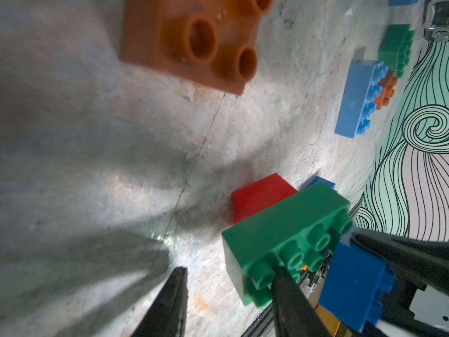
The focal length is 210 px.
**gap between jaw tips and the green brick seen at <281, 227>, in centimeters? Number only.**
3.2

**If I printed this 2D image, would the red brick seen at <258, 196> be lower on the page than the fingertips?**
no

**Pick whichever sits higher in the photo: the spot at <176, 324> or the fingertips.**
the fingertips

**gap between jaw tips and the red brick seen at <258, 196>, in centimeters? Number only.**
4.2

